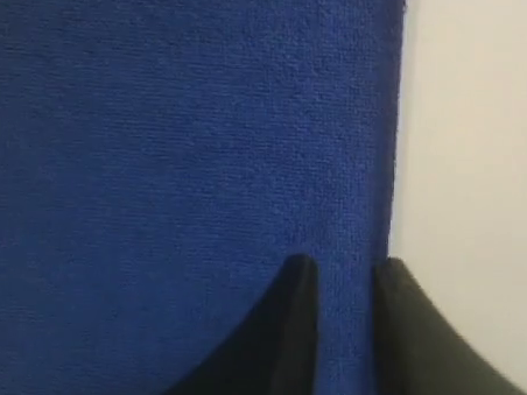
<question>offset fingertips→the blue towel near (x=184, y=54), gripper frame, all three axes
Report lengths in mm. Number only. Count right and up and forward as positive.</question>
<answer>(-41, 42, 52)</answer>
